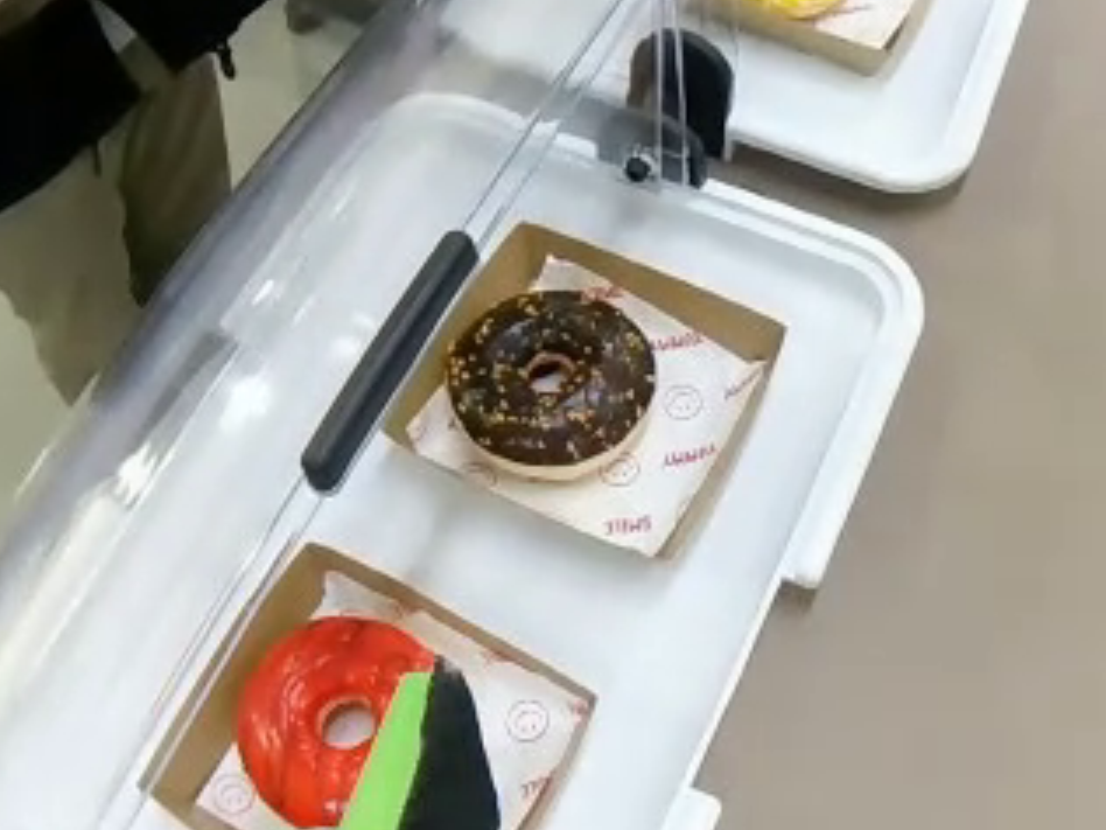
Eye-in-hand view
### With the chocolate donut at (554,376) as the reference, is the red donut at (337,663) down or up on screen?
down

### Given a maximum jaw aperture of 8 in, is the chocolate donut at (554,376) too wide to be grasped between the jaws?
No.

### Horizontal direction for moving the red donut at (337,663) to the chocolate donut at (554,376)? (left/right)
right

